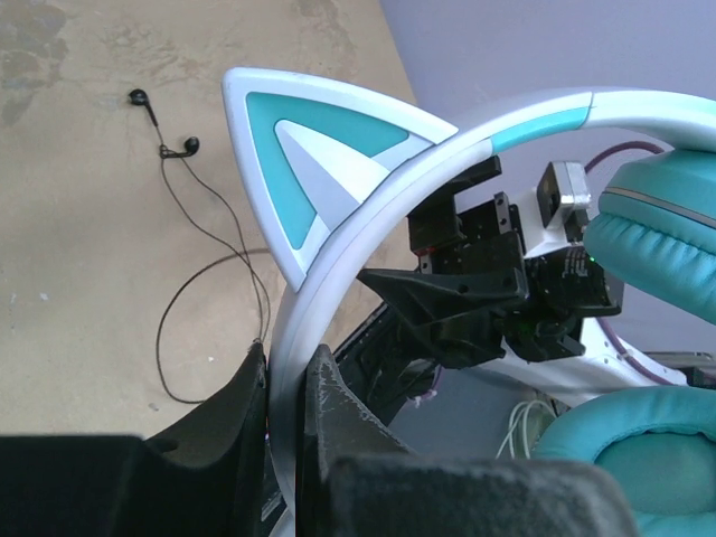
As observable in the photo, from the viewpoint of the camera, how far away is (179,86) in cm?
47.8

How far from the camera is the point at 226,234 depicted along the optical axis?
504 millimetres

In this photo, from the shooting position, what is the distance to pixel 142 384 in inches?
16.63

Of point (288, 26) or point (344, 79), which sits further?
point (344, 79)

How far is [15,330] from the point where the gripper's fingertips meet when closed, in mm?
323

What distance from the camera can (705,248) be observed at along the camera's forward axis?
124 millimetres

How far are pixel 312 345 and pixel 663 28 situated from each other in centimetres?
70.4

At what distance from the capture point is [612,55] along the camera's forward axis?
2.157 ft

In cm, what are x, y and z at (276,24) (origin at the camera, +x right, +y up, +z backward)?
(-10.0, 30.0, -58.4)

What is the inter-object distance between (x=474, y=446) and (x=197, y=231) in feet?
1.967

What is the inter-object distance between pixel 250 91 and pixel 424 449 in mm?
694

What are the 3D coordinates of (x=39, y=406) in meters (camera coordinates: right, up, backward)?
(-0.253, -0.110, -0.360)

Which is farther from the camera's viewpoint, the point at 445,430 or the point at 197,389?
the point at 445,430

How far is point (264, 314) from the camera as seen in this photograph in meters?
0.532

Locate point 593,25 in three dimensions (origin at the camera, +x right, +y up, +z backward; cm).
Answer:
(30.7, 31.9, -65.2)

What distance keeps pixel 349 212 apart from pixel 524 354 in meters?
0.442

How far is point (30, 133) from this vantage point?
37.2cm

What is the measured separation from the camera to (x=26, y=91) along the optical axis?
372 millimetres

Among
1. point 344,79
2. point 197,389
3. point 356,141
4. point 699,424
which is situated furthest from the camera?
point 344,79

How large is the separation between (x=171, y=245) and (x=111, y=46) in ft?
0.628

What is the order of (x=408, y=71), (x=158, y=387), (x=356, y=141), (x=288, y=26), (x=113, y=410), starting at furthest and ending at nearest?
1. (x=408, y=71)
2. (x=288, y=26)
3. (x=158, y=387)
4. (x=113, y=410)
5. (x=356, y=141)

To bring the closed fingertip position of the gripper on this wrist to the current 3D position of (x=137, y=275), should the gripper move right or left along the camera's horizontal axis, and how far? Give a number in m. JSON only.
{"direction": "left", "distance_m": 0.185}

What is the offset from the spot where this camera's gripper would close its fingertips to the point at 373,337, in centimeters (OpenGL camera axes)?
(3.7, -6.5, -49.9)

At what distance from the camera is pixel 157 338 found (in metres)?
0.437

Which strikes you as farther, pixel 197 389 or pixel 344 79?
pixel 344 79

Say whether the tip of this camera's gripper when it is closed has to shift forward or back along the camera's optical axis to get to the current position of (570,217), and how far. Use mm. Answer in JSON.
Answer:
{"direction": "forward", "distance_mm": 226}

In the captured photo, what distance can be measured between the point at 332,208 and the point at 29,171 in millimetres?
372
